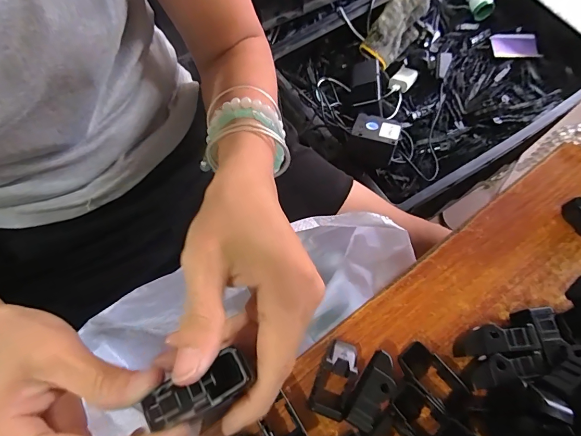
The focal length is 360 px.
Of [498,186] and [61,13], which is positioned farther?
[498,186]

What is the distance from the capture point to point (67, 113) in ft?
0.735

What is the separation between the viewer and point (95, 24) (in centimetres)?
19.6

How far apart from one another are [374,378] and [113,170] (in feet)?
0.848

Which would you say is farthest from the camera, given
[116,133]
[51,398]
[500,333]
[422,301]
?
[116,133]

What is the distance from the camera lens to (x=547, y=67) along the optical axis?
83.0cm

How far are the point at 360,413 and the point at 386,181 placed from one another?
0.532 meters

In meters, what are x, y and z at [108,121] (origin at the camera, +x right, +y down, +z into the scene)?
(-0.145, -0.073, 0.285)

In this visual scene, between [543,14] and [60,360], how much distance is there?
1.063 metres

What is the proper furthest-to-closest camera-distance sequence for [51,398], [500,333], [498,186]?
[498,186], [500,333], [51,398]

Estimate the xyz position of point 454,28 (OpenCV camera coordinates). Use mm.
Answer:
(362, -413, 871)

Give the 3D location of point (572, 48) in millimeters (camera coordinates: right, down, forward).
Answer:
(580, -339, 813)

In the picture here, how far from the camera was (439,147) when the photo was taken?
0.724m

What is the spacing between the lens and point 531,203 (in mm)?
301

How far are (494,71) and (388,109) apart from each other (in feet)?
0.847

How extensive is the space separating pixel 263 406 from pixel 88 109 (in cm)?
21.0

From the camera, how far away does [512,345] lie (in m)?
0.229

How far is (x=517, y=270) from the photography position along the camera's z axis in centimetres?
27.4

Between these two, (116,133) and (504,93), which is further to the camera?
(504,93)

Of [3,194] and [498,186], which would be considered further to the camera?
[498,186]

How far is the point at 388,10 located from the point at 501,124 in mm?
315

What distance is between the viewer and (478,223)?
28.7 cm

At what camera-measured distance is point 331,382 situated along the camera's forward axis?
23.1cm
